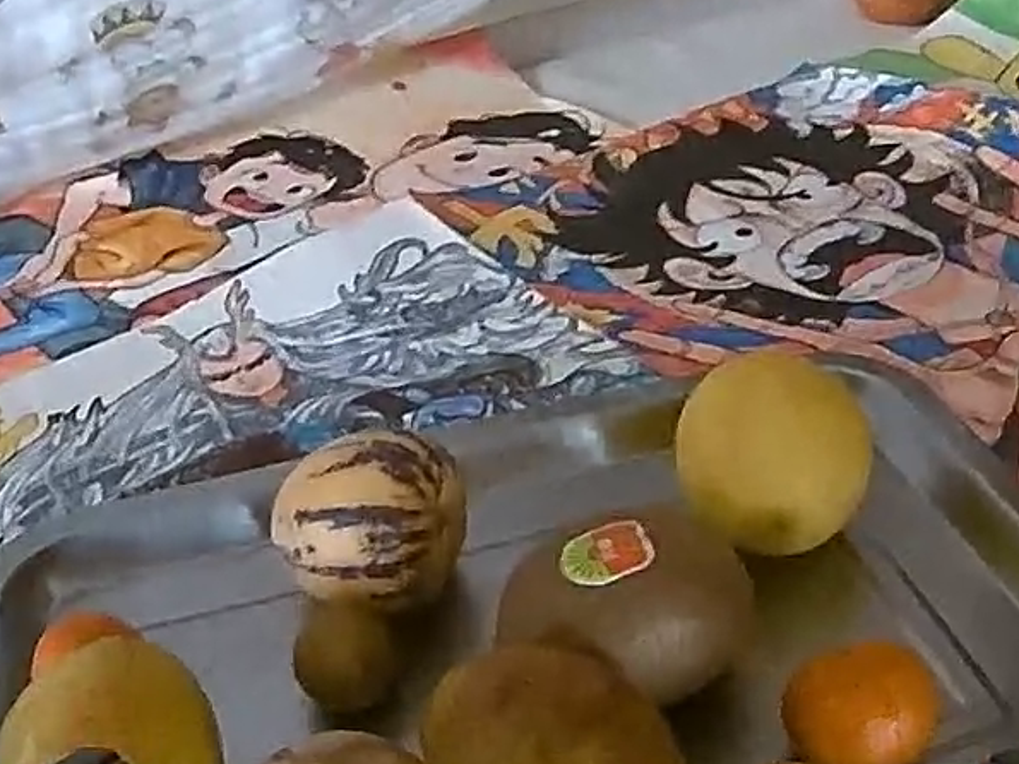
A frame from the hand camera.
Estimate the width of the yellow lemon: is it below 30 millimeters? True or false?
false
Tell me whether the yellow lemon needs to go down or up in the image to reach the stickered brown fruit at 627,610.
down
Which way along the image's horizontal axis does the yellow lemon need to go to meet the striped melon? Reply with left or right.
left
left or right: which way does the stickered brown fruit at 627,610 go to reach the striped melon?
left
